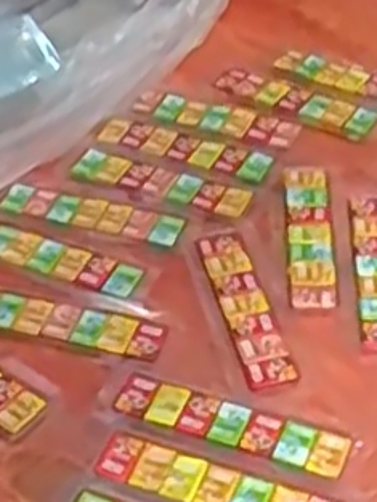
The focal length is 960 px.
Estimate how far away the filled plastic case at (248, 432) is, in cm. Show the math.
Opposite edges: (121, 391), (346, 460)
Actual span ≈ 11.9 cm
Apparent span = √((346 - 121)² + (460 - 391)²) = 235 px
Distance from the camera = focal length × actual span / apparent span = 960 × 11.9 / 235 = 48.6 cm
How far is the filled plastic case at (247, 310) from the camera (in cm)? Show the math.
Opposite edges: (215, 232), (278, 386)
Actual span ≈ 9.2 cm
Apparent span = √((278 - 215)² + (386 - 232)²) = 166 px
Distance from the camera = focal length × actual span / apparent span = 960 × 9.2 / 166 = 53.2 cm
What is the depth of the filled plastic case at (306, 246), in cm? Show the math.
Opposite edges: (306, 166), (313, 309)
Actual span ≈ 8.5 cm
Apparent span = √((313 - 306)² + (309 - 166)²) = 143 px
Distance from the camera = focal length × actual span / apparent span = 960 × 8.5 / 143 = 57.1 cm
